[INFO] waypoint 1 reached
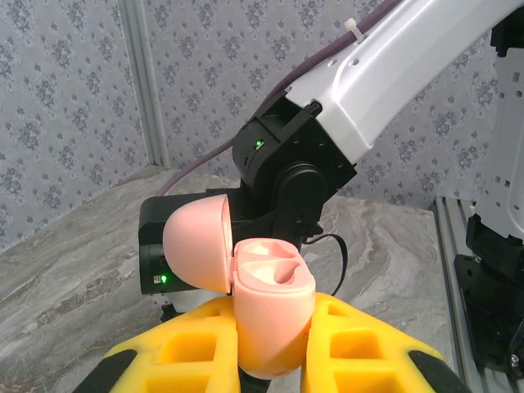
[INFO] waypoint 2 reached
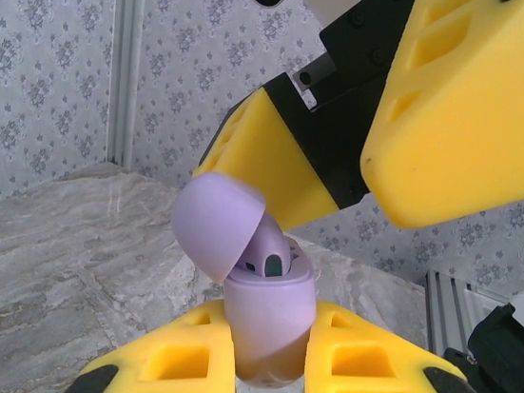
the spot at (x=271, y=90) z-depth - 6 inches.
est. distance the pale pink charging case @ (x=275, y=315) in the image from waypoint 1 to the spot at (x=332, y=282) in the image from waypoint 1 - 17 inches.
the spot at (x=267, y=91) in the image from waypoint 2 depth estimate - 6 inches.
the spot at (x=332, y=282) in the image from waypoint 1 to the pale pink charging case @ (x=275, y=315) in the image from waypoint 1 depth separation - 16 inches.
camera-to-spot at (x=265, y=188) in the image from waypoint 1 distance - 8 inches.
